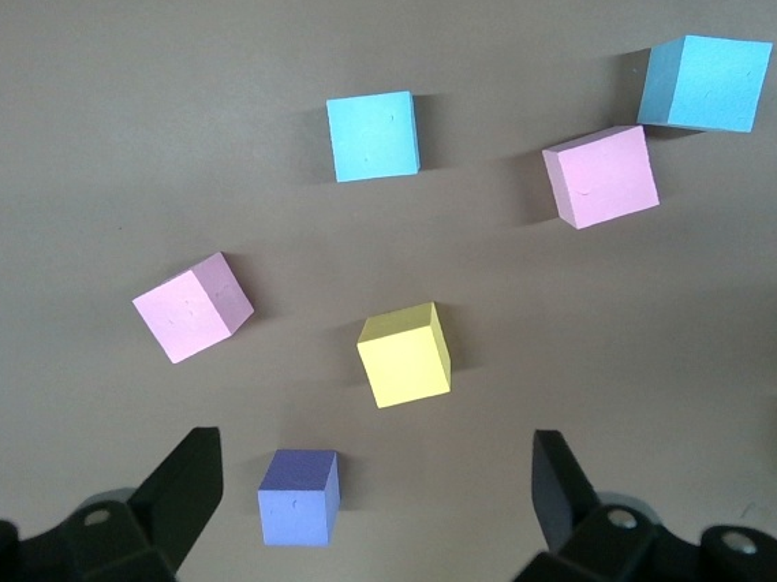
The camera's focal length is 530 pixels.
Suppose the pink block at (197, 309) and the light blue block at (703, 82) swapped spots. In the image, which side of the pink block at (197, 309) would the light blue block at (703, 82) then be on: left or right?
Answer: left
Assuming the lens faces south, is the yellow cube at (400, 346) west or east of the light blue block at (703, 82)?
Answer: east
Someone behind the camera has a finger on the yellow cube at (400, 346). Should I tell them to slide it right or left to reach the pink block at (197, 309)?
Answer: left
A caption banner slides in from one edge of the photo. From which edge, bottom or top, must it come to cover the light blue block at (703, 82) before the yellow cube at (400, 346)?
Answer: top
